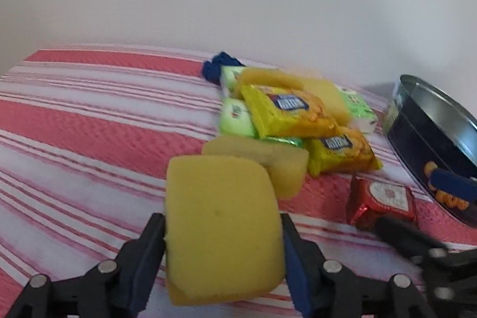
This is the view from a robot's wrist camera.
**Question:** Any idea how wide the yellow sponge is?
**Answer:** 2.0 in

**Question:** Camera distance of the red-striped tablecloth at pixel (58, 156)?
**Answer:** 7.3 in

